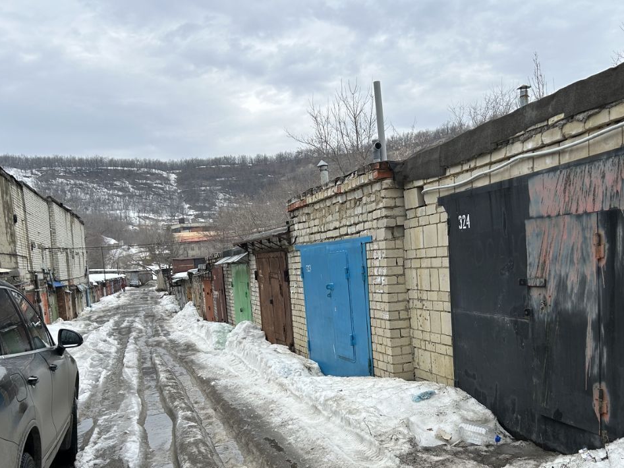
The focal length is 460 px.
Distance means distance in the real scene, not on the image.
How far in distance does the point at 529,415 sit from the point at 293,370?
14.6 feet

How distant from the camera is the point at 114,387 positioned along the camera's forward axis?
9031mm

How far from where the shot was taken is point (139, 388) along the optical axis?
8.75m

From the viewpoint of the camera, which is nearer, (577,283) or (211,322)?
(577,283)

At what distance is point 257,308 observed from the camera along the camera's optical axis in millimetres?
12637

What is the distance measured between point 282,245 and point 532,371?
6700mm

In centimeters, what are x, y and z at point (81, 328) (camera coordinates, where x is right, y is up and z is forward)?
(-1083, -446, 2238)

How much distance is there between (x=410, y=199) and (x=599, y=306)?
3.00 meters

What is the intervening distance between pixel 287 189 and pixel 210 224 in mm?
29246

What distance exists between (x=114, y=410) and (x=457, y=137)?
255 inches

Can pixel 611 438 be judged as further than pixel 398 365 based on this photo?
No

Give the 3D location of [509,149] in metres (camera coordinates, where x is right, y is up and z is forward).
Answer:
(1.90, 0.82, 4.26)

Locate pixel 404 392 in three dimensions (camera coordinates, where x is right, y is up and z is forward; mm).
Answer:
(1088, -1860, 5281)

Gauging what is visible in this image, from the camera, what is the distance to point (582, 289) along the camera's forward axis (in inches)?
136

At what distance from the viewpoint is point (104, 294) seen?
186ft

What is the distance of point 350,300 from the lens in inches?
280

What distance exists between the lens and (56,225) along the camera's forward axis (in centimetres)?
3365

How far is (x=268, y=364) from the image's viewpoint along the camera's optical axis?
8.54 metres

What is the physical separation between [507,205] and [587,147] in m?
1.00

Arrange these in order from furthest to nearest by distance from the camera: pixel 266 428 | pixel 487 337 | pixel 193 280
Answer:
pixel 193 280 → pixel 266 428 → pixel 487 337

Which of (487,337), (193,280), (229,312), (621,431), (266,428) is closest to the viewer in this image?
(621,431)

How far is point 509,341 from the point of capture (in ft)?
14.2

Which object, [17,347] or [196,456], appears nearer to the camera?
[17,347]
